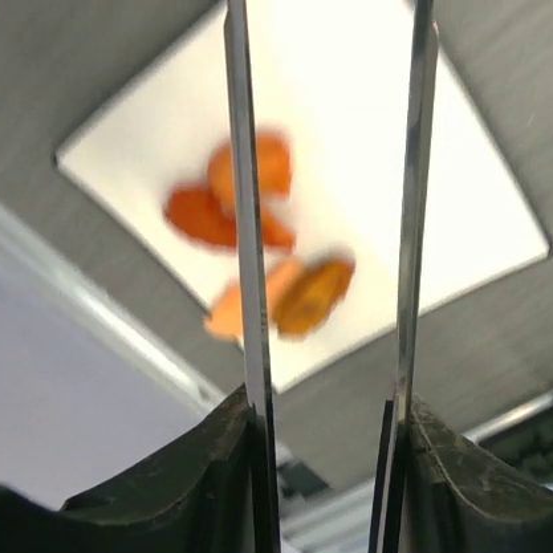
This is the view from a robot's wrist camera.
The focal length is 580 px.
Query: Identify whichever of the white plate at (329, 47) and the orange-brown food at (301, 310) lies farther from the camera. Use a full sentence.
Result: Between the white plate at (329, 47) and the orange-brown food at (301, 310), the one lying at greater depth is the orange-brown food.
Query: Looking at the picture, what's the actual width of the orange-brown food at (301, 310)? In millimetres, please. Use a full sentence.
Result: The orange-brown food at (301, 310) is roughly 30 mm across.
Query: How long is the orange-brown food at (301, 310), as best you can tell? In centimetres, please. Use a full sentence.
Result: At full length, the orange-brown food at (301, 310) measures close to 6.5 cm.
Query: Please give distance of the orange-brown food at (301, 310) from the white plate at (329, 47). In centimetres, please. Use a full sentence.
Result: The straight-line distance between the orange-brown food at (301, 310) and the white plate at (329, 47) is 15.6 cm.
